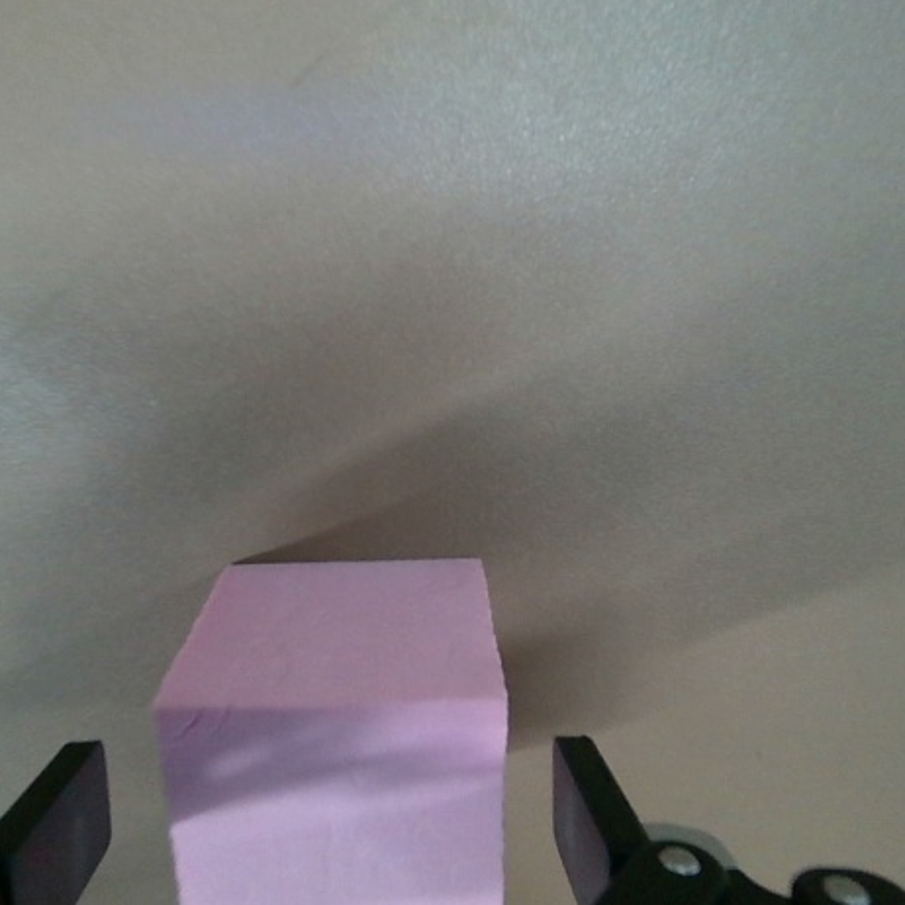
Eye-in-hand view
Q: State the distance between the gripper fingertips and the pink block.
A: 41 mm.
